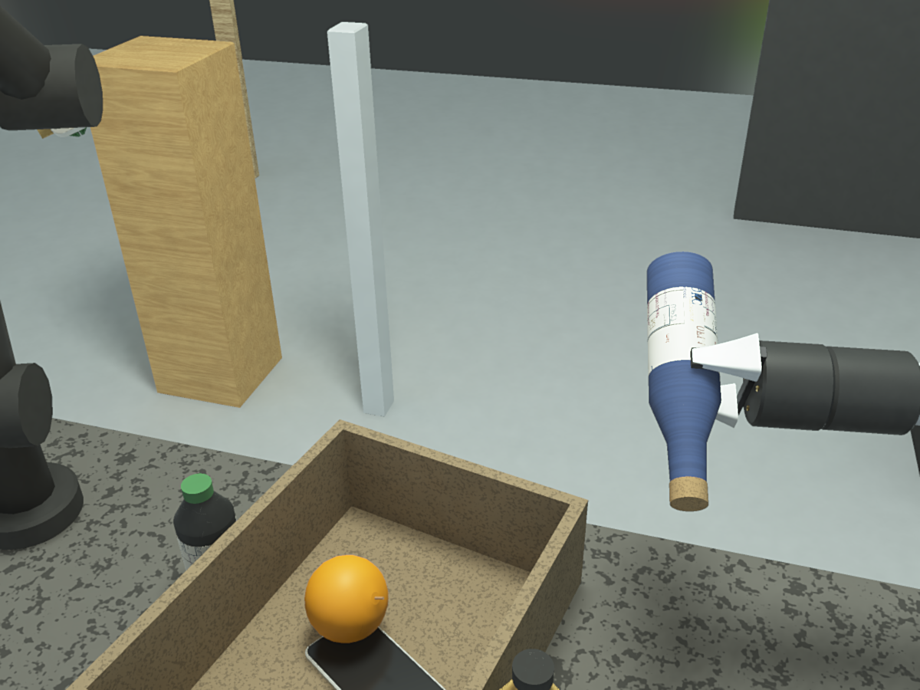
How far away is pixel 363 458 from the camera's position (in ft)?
3.24

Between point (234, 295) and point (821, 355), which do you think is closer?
point (821, 355)

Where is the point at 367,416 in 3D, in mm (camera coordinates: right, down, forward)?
(-259, 201, 2446)

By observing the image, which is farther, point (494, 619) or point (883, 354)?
point (494, 619)

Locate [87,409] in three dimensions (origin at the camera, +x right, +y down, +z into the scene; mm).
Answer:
(-1067, 185, 2493)

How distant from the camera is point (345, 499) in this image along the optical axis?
1.02 m

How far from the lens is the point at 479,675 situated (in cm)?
70.7

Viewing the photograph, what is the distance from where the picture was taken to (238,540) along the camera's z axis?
0.85 m

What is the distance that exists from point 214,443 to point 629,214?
1971 mm

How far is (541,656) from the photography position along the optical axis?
629 mm

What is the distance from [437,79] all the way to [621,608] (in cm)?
466.9

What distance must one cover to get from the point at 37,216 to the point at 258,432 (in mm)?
1882

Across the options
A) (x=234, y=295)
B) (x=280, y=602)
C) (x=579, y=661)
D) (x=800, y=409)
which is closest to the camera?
(x=800, y=409)

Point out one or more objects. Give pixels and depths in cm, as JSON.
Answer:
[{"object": "bottle", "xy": [672, 375], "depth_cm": 72.2}]

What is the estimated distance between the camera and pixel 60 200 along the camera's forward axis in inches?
147.88

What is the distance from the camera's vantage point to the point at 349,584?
82.9 centimetres

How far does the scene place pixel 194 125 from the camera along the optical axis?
2066 millimetres

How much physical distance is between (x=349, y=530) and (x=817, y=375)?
0.55 metres
